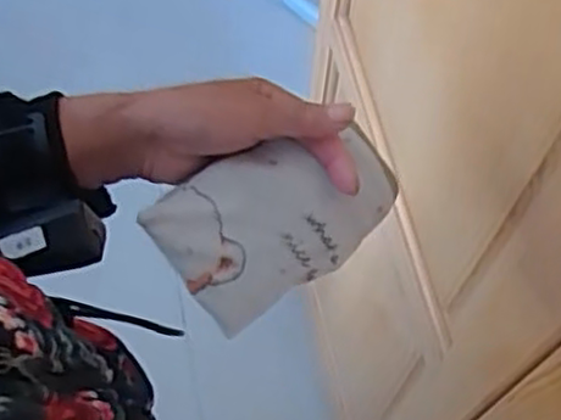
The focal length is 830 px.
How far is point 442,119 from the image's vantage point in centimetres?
146.2

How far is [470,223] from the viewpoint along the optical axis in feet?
4.680

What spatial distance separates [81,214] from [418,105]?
1.097 m

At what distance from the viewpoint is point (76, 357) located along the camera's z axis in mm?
348

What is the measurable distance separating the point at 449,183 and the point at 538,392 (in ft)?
3.182

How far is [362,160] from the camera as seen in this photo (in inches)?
19.80

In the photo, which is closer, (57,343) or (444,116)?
(57,343)

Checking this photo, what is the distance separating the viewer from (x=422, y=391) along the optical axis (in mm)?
792

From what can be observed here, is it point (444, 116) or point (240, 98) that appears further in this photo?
point (444, 116)

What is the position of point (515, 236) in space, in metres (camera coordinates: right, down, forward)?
(0.145, 0.017, 0.515)

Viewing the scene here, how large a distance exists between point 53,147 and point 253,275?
130 mm

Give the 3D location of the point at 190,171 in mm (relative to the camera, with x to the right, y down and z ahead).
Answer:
(-51, -22, 476)

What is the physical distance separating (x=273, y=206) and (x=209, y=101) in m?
0.070

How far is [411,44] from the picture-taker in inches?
58.40

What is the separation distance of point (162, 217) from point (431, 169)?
1.068 m

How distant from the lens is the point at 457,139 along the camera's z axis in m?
1.447

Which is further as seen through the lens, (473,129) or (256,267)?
(473,129)

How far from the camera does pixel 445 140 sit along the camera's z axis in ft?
4.784

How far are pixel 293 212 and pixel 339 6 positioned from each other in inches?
16.18

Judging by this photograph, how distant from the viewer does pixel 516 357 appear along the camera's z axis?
533mm

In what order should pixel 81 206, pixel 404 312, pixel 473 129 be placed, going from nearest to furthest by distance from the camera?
pixel 81 206 → pixel 404 312 → pixel 473 129

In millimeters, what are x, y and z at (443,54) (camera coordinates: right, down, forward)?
(286, -274, 1464)

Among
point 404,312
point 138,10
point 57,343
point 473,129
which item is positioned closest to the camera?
point 57,343
